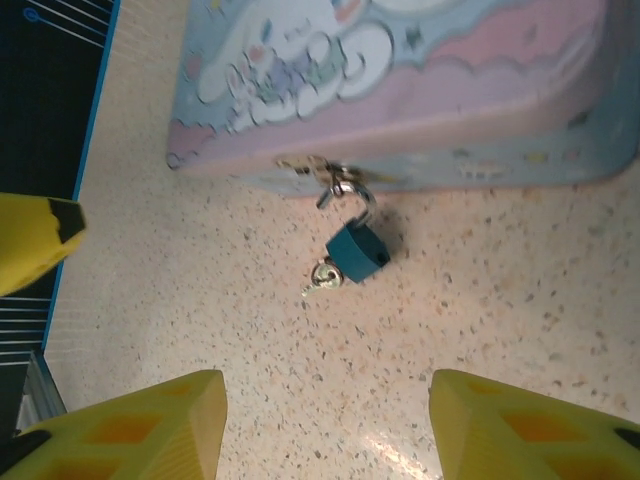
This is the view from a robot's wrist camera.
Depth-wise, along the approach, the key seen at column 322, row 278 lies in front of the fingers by 107 mm.
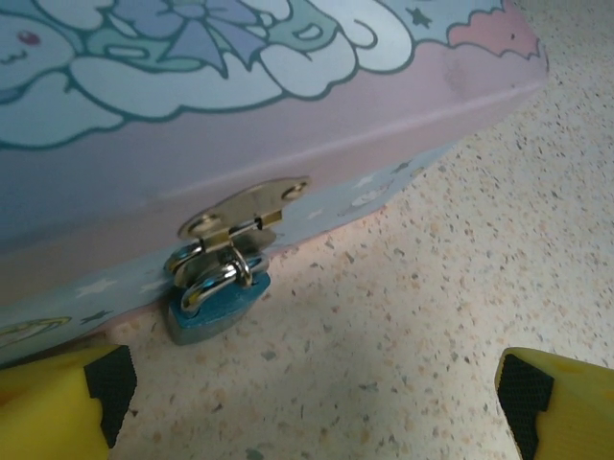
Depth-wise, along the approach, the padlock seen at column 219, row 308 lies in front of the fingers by 6 mm.
